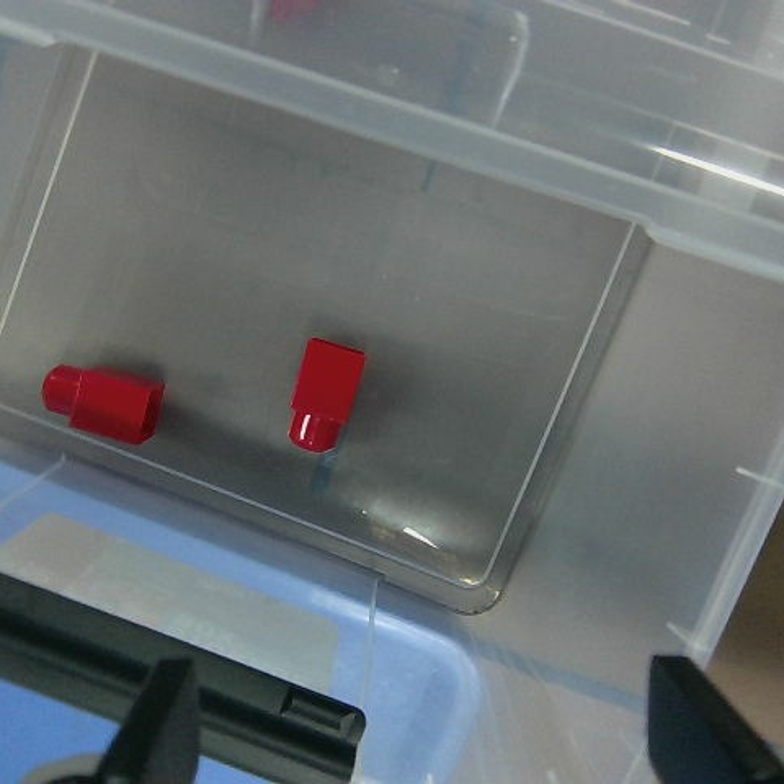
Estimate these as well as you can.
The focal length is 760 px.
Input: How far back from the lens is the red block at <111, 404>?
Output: Roughly 15.3 in
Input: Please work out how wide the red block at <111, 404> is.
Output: Roughly 1.3 in
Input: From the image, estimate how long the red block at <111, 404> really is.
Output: Roughly 2.4 in
